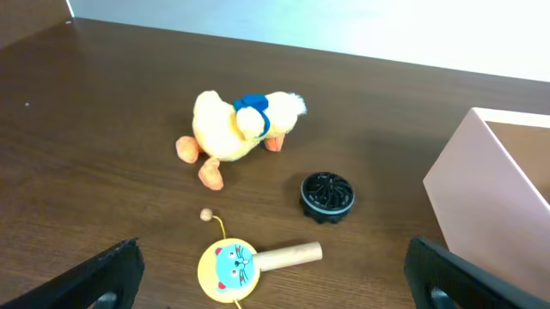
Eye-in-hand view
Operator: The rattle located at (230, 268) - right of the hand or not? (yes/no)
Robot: no
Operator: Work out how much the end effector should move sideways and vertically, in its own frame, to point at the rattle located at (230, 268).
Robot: The in-plane displacement from the gripper axis to the rattle located at (230, 268) amounts to 3.5 centimetres left and 10.5 centimetres down.
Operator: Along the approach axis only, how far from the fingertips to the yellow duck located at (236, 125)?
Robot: The gripper's remaining advance to be level with the yellow duck located at (236, 125) is 19.5 centimetres.
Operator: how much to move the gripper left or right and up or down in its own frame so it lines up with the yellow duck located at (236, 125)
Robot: The in-plane displacement from the gripper axis to the yellow duck located at (236, 125) amounts to 3.9 centimetres left and 2.5 centimetres down.
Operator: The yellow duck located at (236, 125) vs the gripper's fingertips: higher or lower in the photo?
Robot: In the photo, the yellow duck located at (236, 125) appears higher than the gripper's fingertips.
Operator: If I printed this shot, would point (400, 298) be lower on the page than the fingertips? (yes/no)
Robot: Yes.
